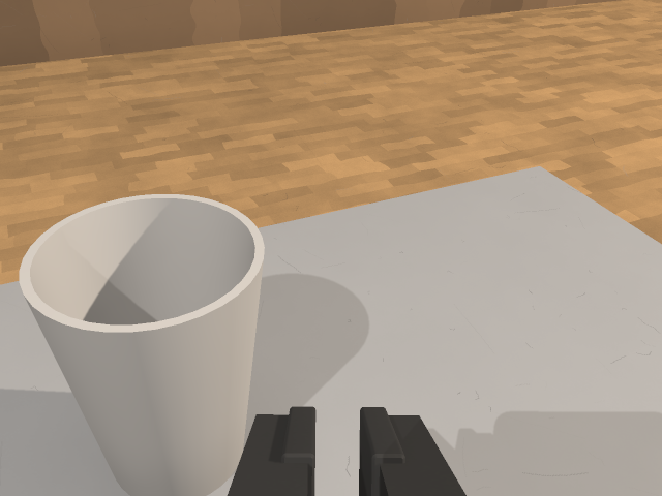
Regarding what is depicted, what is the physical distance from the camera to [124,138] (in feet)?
1.601

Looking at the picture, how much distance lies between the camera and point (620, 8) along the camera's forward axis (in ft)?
2.899

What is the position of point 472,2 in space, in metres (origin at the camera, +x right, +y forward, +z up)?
(0.183, 0.813, 0.318)

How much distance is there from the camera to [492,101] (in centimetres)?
57.7

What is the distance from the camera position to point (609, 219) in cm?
41.0

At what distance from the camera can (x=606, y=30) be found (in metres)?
0.789

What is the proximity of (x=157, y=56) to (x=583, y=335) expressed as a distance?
51.6 cm

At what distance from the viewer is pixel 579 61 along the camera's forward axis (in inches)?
26.89

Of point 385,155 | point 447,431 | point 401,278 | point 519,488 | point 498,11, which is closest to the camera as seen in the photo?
point 519,488

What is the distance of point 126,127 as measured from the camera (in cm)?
50.5

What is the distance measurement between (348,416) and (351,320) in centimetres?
6.2

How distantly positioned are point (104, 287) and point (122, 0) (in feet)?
1.618

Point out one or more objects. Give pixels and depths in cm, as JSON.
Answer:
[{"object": "cup", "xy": [163, 370], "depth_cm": 18.1}]

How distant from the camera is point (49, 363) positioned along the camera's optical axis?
11.37 inches

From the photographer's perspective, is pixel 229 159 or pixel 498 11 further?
pixel 498 11

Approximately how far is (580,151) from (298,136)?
224 mm

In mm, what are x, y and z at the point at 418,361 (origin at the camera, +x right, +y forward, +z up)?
(41, 298, -54)

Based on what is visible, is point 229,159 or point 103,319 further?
point 229,159
